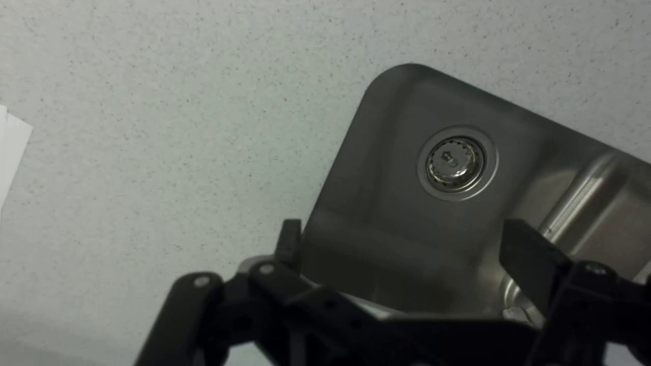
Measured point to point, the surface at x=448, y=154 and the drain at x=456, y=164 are 24 mm apart.
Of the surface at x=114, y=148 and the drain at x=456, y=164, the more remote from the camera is the drain at x=456, y=164.
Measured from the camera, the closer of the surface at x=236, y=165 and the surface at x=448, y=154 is the surface at x=236, y=165.
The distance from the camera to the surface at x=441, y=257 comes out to 595 mm.
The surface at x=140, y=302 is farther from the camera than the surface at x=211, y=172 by 63 mm.
